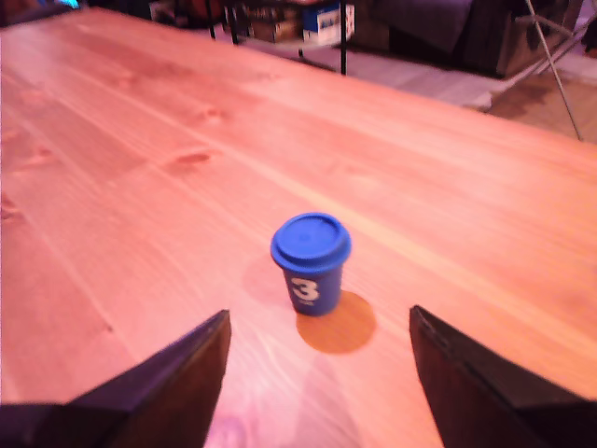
- How far does pixel (x=276, y=356) lie from the point of view of this shot?
- 0.188 metres
- If you stretched a string from the coffee capsule at (x=310, y=266) straight to pixel (x=260, y=201), how long would it be?
- 0.116 metres
- Along the camera's depth axis, how much farther is pixel (x=177, y=327) than the coffee capsule at (x=310, y=266)?
- 0.028 metres
- Would you say pixel (x=367, y=126) is behind pixel (x=88, y=352), depth-wise, from the camera's view? Write 1 for yes and 0 for no.
- 1
